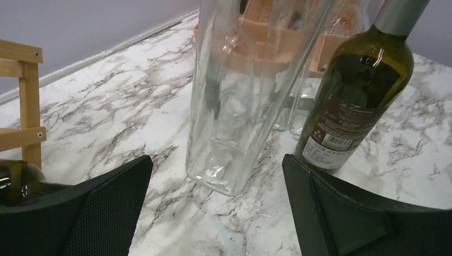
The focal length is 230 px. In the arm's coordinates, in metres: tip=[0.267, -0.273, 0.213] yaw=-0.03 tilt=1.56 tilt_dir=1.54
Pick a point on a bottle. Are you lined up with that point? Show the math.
Bottle: pixel (369, 69)
Going straight down, the gripper lands at: (224, 241)
Offset right in the picture ≈ 0.134 m
Offset up in the picture ≈ 0.091 m
Picture right, in the arm's axes = (cos(yaw), sin(yaw)) = (cos(-0.03), sin(-0.03)) = (1.000, -0.030)
Picture up, in the arm's axes = (-sin(yaw), cos(yaw)) = (0.030, 1.000)
Move = offset right × picture right + offset up × picture up = 0.134 × (1.000, -0.030) + 0.091 × (0.030, 1.000) = (0.137, 0.087) m
Target = tip + move = (0.267, -0.273) + (0.137, 0.087) = (0.404, -0.186) m
Distance to move = √(0.137² + 0.087²) = 0.162 m
Lined up (within 0.02 m)? 0.162 ≥ 0.02, so no
